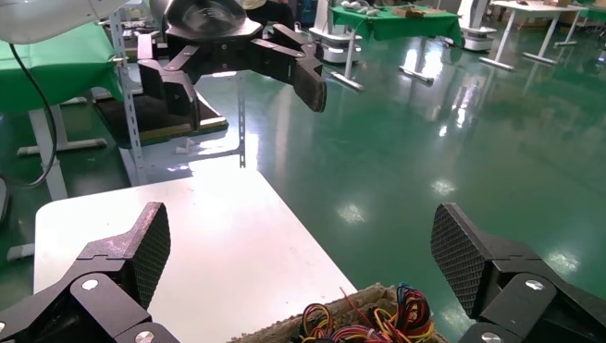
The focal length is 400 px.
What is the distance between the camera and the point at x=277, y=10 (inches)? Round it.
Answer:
141 inches
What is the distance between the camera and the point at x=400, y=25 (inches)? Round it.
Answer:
121 inches
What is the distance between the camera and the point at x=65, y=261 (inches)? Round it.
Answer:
30 inches
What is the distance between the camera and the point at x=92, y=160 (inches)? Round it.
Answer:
82 inches
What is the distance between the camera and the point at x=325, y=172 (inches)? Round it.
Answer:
85 inches
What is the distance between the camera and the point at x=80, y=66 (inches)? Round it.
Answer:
46 inches
